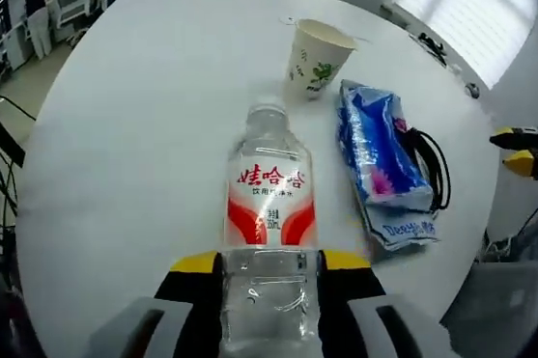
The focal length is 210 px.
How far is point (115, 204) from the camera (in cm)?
12.8
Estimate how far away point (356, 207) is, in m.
0.176
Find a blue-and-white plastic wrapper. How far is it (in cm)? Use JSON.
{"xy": [392, 190], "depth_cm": 15.9}
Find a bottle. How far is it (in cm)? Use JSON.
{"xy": [269, 306], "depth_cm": 7.5}
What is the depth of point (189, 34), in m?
0.272
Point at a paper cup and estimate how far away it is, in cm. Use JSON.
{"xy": [322, 48], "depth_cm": 17.3}
